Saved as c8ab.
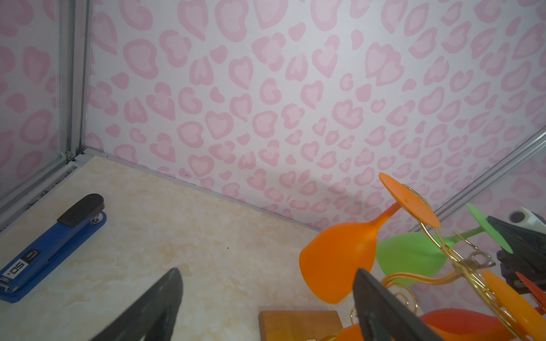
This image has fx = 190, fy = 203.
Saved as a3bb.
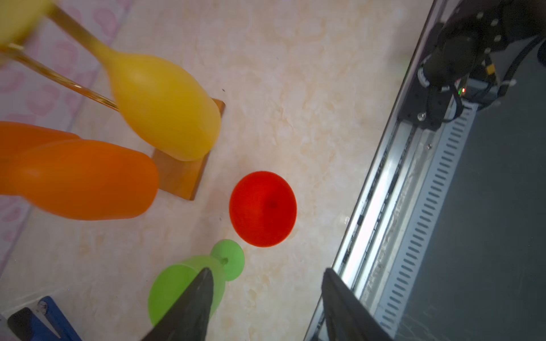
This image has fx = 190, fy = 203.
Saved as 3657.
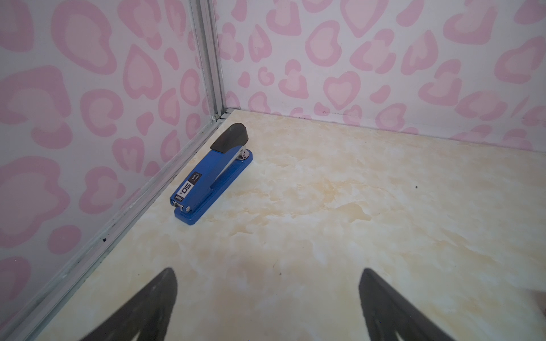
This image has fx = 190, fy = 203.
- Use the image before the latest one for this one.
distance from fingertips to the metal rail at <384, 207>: 13.6 inches
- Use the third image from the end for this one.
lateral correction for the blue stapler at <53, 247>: 12.1 inches left
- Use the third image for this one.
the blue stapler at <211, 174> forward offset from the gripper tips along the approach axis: 6.3 inches
